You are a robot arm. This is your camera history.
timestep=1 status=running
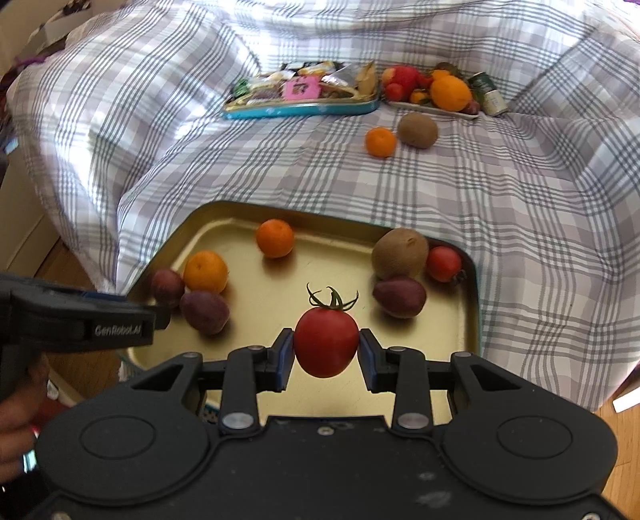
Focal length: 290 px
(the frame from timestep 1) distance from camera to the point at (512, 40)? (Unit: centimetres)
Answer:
approx. 37.5 centimeters
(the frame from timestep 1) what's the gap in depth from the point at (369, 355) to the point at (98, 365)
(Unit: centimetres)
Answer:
approx. 71.9 centimeters
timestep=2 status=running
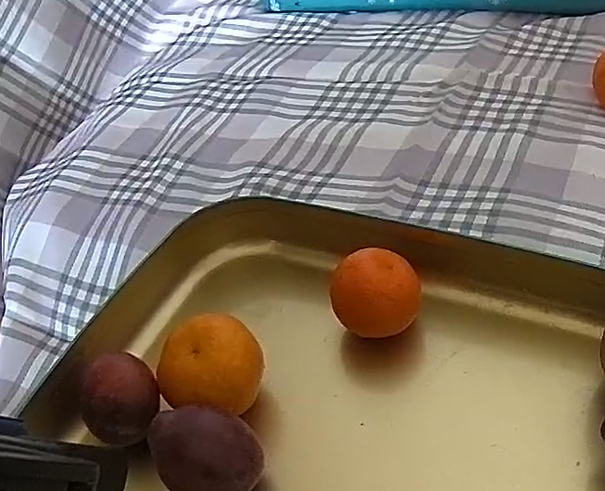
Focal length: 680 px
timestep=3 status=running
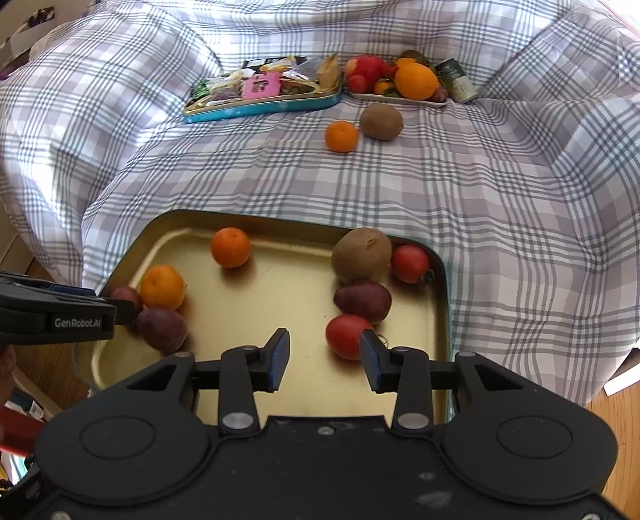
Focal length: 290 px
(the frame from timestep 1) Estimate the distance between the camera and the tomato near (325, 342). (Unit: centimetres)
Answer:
approx. 12.7 centimeters
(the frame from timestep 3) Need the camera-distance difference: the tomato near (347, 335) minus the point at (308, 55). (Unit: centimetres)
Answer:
approx. -34.2 centimeters
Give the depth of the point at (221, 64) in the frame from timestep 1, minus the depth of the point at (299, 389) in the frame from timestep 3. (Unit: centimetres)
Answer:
31.9 centimeters
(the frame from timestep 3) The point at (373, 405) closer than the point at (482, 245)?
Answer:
yes
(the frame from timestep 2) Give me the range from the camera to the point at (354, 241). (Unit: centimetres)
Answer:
approx. 32.8 centimeters
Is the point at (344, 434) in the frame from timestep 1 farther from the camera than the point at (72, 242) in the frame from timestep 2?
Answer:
no
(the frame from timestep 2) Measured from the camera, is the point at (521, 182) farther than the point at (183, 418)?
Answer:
yes
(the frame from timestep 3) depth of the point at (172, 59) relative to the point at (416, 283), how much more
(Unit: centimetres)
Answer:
approx. 20.2 centimeters
